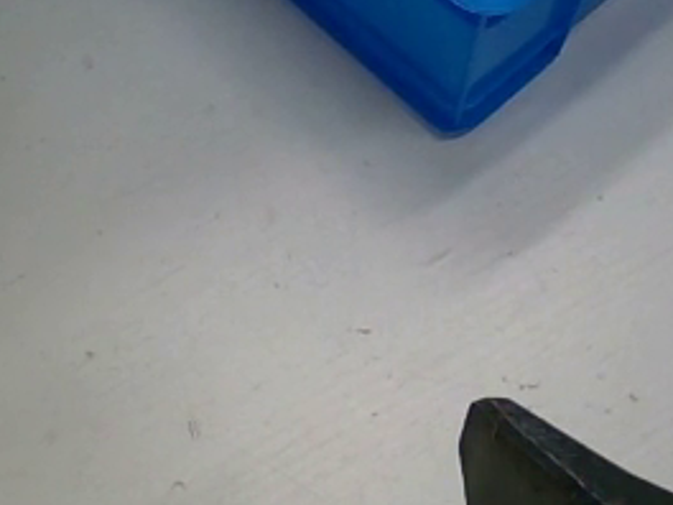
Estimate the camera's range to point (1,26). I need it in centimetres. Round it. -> 39
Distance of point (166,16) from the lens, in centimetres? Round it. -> 39
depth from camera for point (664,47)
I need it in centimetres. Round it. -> 39
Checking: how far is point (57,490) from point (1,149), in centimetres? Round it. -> 13
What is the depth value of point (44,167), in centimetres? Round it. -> 37
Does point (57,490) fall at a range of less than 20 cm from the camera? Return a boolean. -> false
